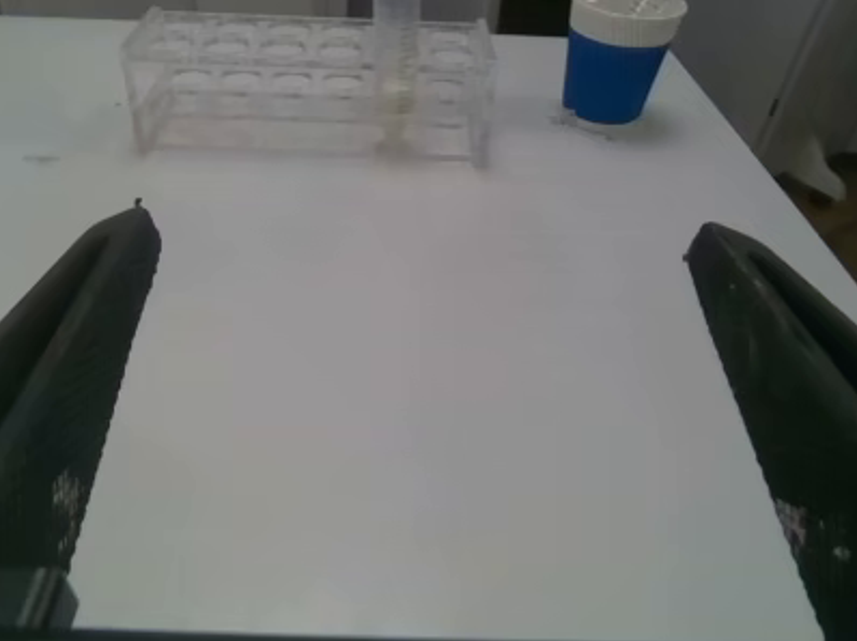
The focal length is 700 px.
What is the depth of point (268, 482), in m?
0.28
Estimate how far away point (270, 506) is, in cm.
27.7
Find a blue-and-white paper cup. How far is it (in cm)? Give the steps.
Location: (616, 44)
Edge pixels: (569, 49), (663, 56)
Size in the image = √((663 − 569)² + (56 − 49)²) = 94 px
Actual size ≈ 6.4 cm
Distance = focal length × actual size ÷ size in the image = 700 × 6.4 ÷ 94 = 47.7 cm
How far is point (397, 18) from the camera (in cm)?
43.9
